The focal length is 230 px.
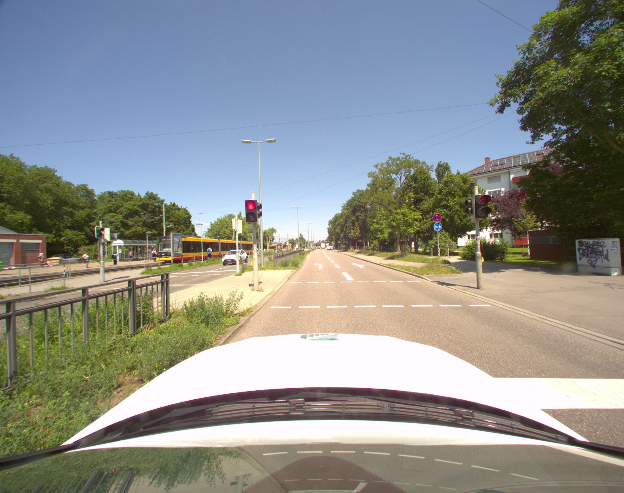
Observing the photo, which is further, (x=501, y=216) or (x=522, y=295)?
(x=501, y=216)

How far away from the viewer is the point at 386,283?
9289mm

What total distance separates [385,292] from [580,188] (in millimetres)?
10741

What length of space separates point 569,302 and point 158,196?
69548 millimetres

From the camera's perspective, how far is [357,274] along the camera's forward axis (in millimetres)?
12199

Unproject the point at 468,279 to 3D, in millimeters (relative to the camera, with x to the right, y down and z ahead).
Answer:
(6053, 1366, 9304)

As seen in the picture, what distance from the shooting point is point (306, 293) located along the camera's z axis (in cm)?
759

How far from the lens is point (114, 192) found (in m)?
53.6

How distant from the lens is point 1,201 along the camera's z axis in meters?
47.3

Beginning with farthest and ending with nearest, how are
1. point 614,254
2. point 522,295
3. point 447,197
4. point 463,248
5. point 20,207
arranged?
point 20,207, point 447,197, point 463,248, point 614,254, point 522,295

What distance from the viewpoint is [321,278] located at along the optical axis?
1102 cm

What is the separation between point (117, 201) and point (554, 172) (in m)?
70.8

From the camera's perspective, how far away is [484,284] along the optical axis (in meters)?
8.15

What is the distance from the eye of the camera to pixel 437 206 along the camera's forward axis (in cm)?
3271

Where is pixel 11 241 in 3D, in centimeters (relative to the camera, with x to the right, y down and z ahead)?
(-2817, -32, 2160)

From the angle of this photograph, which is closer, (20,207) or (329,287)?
(329,287)

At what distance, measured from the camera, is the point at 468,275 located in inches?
398

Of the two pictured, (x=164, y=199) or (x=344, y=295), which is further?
(x=164, y=199)

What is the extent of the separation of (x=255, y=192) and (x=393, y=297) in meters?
5.52

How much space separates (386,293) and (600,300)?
4.90 meters

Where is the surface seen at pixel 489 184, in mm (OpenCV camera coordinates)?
(32809, -11307, 44366)

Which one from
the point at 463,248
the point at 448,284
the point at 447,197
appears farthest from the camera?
the point at 447,197

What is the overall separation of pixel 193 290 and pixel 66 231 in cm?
7890
